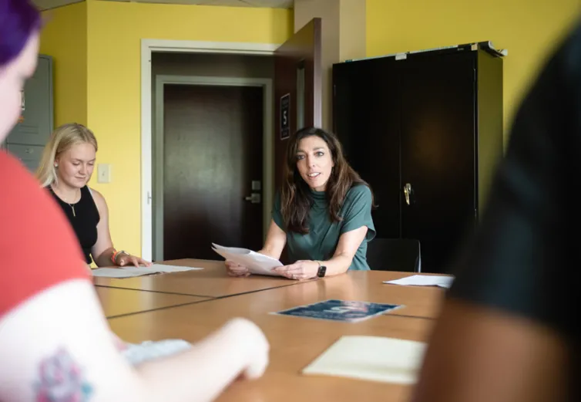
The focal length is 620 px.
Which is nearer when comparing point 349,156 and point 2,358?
point 2,358

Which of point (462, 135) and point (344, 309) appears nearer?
point (344, 309)

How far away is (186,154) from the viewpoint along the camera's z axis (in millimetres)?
6184

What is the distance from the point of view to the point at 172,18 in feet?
15.9

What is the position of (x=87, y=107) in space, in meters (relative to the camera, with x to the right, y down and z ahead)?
(-1.56, -0.72, 4.73)

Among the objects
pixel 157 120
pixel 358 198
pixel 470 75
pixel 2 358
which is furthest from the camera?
pixel 157 120

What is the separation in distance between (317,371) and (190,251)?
5.41 m

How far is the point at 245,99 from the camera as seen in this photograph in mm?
6152

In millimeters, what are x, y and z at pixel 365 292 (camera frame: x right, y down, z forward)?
(216, 262, 1770)

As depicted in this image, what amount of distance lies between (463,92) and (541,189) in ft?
12.4

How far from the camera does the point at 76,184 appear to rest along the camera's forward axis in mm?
2795

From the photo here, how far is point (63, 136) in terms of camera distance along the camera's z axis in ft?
9.23

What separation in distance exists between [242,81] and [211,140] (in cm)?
66

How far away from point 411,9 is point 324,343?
12.6 feet

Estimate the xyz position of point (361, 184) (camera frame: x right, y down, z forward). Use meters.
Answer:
(0.32, -0.08, 2.76)

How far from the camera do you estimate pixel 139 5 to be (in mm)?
4816

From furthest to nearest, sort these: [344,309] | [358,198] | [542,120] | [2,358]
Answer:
[358,198]
[344,309]
[2,358]
[542,120]

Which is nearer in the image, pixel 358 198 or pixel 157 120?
pixel 358 198

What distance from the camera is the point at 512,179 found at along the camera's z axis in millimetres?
245

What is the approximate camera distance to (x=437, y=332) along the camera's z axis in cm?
28

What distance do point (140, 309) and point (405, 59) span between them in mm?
3024

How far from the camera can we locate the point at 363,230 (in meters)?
2.56

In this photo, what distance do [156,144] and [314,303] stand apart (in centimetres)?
488
